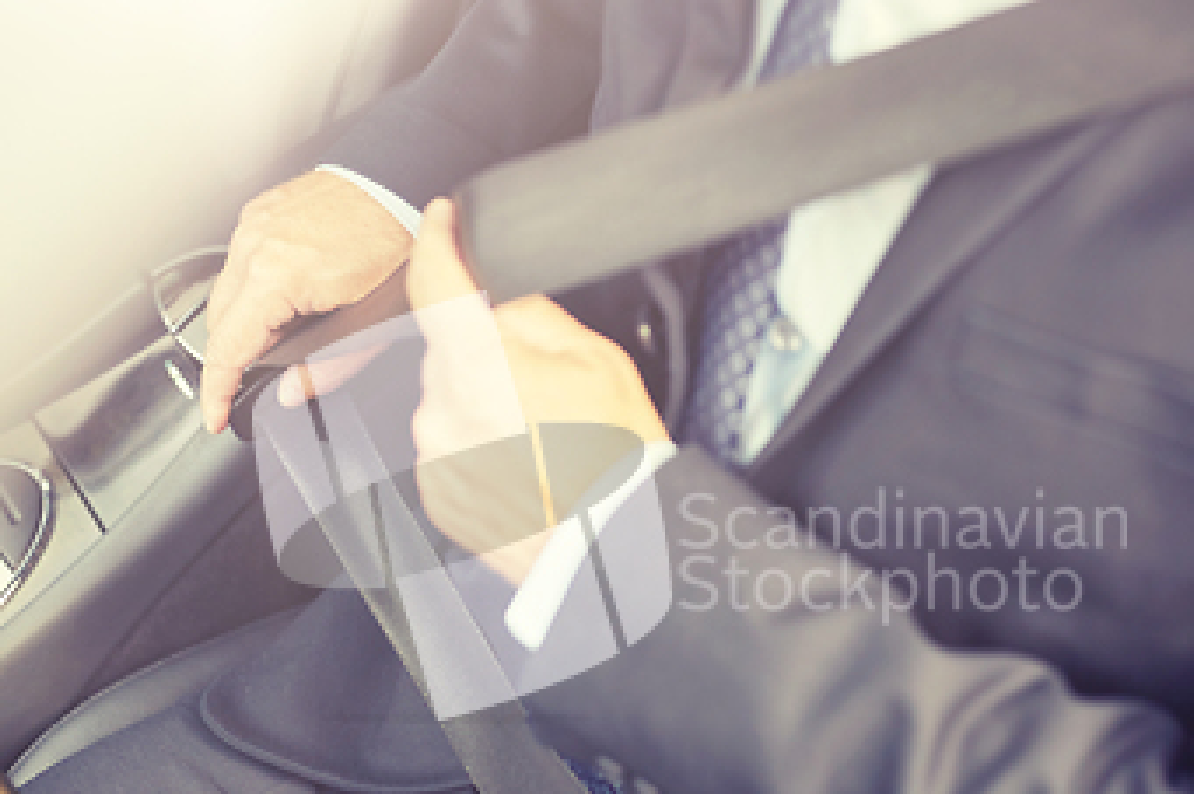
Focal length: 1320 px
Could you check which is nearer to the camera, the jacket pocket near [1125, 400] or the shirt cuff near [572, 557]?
jacket pocket

